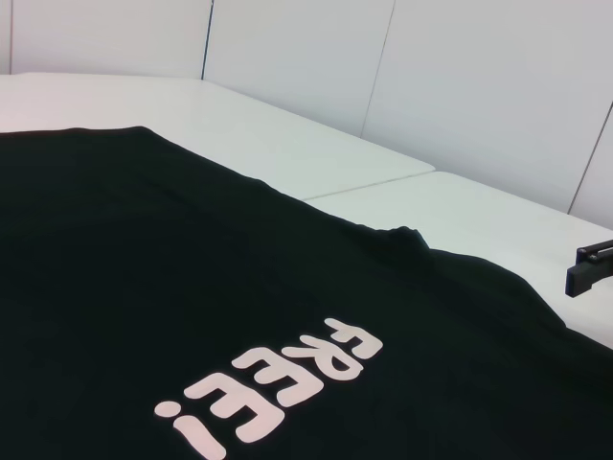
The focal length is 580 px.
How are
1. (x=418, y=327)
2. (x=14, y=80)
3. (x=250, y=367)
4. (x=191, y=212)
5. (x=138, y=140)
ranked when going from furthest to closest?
(x=14, y=80) > (x=138, y=140) > (x=191, y=212) > (x=418, y=327) > (x=250, y=367)

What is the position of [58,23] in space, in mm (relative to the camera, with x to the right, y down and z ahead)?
(-379, -330, 928)

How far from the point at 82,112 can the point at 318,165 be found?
0.314 meters

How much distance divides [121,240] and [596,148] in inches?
25.31

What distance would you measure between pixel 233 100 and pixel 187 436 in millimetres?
819

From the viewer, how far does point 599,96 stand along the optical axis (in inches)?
30.45

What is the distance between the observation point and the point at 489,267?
0.527 meters

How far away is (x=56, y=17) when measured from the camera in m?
0.922

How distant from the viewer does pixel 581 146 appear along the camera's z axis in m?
0.798

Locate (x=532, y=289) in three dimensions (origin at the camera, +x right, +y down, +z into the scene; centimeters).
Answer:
(19.7, 4.9, 50.0)

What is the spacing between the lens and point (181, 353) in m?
0.339

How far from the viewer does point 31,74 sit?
2.948 feet

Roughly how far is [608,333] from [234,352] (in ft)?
1.069

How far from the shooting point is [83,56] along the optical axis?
0.971 m

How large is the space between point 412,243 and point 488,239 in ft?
0.521

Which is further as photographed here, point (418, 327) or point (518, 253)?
point (518, 253)

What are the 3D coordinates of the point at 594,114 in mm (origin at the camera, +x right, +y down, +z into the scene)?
(390, -157, 781)

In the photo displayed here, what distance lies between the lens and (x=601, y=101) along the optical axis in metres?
0.773

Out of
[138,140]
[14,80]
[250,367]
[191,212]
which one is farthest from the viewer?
[14,80]

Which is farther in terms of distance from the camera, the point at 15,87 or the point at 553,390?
the point at 15,87

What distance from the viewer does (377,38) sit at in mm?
925

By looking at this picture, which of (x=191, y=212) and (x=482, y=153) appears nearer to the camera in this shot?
(x=191, y=212)

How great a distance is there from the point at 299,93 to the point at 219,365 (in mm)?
761
